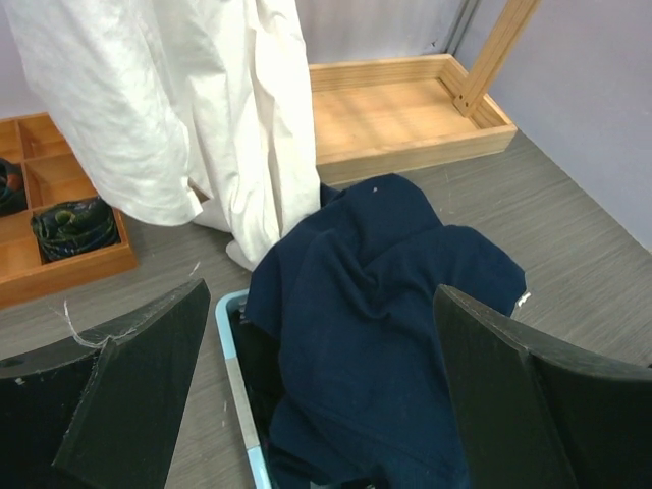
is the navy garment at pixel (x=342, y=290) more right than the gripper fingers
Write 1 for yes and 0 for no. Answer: 1
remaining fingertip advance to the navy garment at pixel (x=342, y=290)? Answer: Approx. 0.09 metres.
